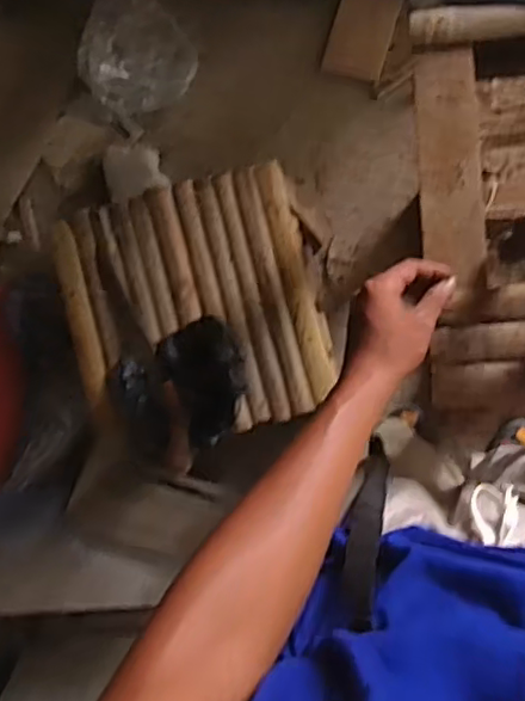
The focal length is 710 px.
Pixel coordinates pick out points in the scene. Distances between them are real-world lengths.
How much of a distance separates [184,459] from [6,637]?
62.2 cm

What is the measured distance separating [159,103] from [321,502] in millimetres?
1233

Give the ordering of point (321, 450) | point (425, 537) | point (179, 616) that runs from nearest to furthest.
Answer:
point (179, 616) < point (425, 537) < point (321, 450)

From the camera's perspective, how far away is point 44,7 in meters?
1.495

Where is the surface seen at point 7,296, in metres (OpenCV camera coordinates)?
(-0.518, -0.118, 1.542)

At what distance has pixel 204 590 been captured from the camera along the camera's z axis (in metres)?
0.417

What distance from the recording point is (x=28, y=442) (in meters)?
1.497

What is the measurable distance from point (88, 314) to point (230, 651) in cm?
78.8

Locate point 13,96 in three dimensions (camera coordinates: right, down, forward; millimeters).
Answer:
(-531, -554, 1563)

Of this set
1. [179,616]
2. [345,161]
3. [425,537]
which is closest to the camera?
[179,616]

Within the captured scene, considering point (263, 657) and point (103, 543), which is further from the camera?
point (103, 543)

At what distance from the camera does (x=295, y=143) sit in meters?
1.460

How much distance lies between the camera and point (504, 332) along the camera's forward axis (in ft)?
2.014

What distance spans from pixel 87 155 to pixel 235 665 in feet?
4.423

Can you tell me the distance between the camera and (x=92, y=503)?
1484mm

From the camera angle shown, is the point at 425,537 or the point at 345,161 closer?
the point at 425,537

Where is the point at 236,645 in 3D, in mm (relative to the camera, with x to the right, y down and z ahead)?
(-11, 155, 400)

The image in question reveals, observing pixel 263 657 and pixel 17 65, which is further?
pixel 17 65

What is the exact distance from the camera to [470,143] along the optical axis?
641mm

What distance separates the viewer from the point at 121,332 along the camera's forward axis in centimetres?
110.3

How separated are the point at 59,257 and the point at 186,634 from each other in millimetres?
845

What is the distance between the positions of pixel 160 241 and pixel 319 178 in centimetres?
47.7

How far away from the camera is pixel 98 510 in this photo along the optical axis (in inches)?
58.39
